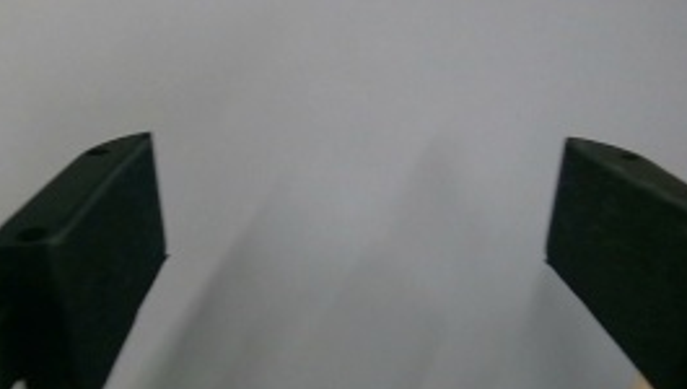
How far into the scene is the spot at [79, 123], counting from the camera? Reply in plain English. The spot at [79, 123] sits 0.144 meters from the camera.
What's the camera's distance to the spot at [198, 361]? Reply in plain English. The z-distance from the camera to the spot at [198, 361] is 0.121 meters.
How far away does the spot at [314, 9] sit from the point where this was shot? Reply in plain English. The scene depth at the spot at [314, 9] is 0.165 meters.
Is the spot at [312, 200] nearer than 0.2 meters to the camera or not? yep
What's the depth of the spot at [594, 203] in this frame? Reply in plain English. From where the picture was taken, the spot at [594, 203] is about 0.094 meters away.
